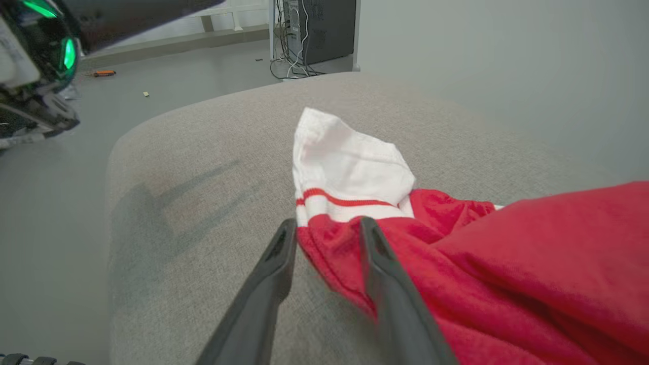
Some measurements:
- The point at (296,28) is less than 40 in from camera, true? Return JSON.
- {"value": false}
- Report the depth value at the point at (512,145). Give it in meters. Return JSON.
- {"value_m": 0.311}
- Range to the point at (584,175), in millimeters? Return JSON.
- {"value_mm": 257}
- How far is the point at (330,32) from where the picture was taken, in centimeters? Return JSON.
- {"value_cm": 171.1}
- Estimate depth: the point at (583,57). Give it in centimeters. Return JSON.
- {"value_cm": 43.0}
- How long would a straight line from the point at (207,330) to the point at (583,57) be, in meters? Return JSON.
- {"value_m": 0.706}
